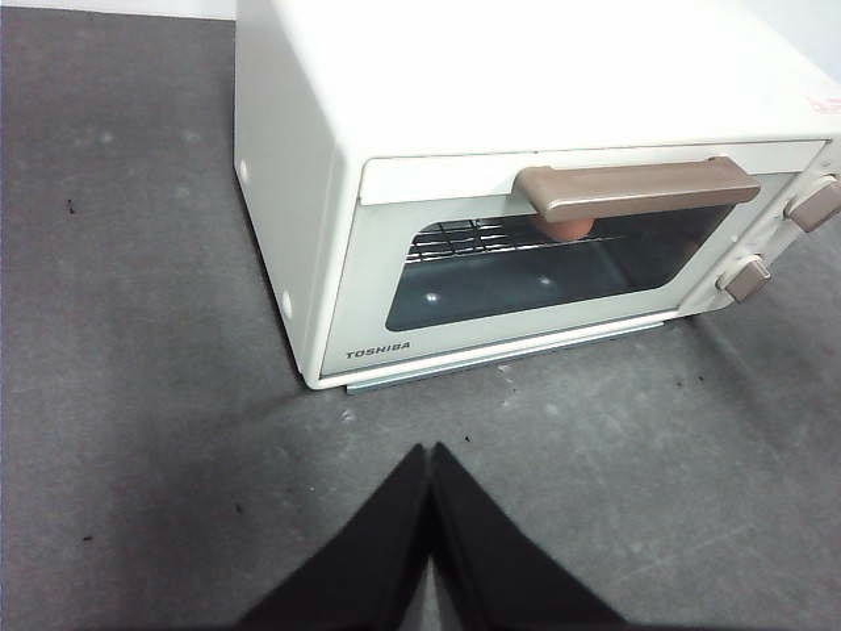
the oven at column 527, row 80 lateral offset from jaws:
Right by 0.045 m
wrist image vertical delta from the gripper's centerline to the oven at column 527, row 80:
Up by 0.076 m
